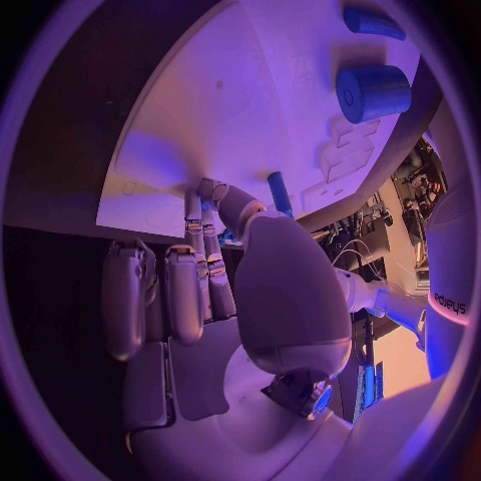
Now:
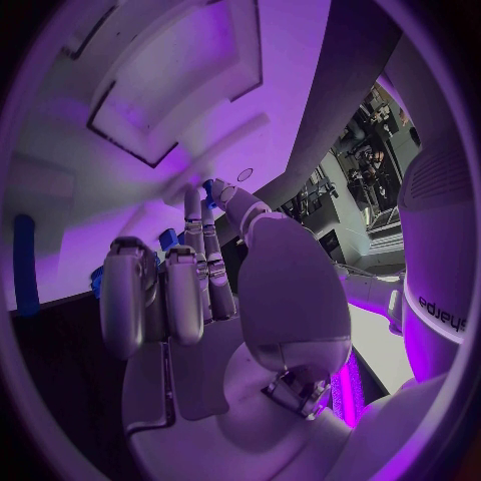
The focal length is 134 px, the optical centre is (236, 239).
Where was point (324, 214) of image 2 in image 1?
[376, 239]
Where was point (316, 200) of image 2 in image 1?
[370, 223]
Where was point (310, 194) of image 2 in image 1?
[364, 216]
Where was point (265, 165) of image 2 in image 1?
[347, 188]
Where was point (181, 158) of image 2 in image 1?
[323, 178]
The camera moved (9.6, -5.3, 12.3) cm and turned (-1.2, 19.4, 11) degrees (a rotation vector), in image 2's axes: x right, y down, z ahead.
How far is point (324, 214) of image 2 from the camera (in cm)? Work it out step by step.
In image 1: (376, 239)
Lens distortion: too large to triangulate
Estimated depth ≈ 138.4 cm
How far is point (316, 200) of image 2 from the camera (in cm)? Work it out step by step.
In image 1: (370, 223)
Lens distortion: too large to triangulate
Estimated depth ≈ 139.4 cm
